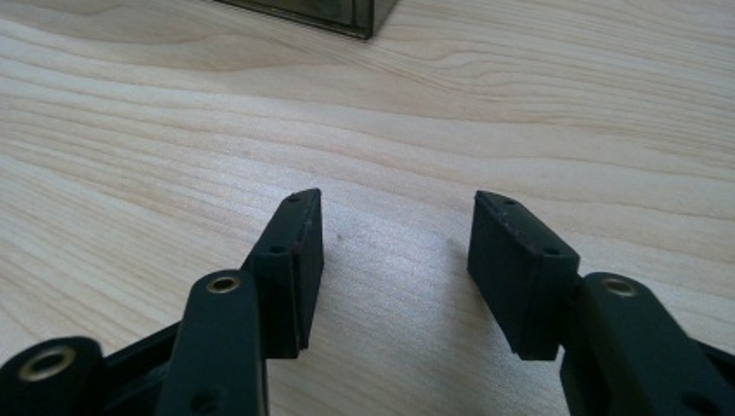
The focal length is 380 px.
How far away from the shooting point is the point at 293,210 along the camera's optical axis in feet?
0.280

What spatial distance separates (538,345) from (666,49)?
0.157 metres

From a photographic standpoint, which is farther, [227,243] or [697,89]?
[697,89]

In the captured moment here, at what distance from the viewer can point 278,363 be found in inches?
3.78

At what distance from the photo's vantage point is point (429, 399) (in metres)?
0.092

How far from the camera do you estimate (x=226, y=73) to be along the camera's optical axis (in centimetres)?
14.8

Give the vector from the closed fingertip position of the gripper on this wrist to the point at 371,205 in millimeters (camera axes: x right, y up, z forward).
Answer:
(-7, 7, 6)

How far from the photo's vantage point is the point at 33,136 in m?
0.132

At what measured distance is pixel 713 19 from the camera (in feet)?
0.552

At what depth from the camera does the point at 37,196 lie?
12.0 centimetres

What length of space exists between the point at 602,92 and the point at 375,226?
0.347ft

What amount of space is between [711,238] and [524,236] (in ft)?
0.281

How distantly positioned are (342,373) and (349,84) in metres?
0.103

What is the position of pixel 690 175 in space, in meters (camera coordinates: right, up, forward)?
(0.109, 0.011, 0.126)

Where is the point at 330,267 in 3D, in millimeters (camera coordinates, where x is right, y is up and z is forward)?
(-11, -17, 109)

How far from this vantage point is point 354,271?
4.25 inches

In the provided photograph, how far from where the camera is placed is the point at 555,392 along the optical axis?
0.304 feet

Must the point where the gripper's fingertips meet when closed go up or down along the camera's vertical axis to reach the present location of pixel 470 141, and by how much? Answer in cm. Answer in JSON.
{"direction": "up", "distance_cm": 3.0}

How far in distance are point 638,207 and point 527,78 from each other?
0.206 ft

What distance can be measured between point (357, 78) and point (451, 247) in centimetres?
7.7

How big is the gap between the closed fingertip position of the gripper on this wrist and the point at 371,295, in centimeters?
2.1

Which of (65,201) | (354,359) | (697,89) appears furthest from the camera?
(697,89)

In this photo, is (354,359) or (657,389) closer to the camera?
(657,389)

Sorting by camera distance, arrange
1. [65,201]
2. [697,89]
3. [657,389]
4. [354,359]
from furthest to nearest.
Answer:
1. [697,89]
2. [65,201]
3. [354,359]
4. [657,389]

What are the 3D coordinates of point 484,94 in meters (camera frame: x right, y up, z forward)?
(0.045, 0.043, 0.143)

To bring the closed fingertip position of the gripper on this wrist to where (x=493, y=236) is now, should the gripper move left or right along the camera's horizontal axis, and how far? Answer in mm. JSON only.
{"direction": "right", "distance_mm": 19}
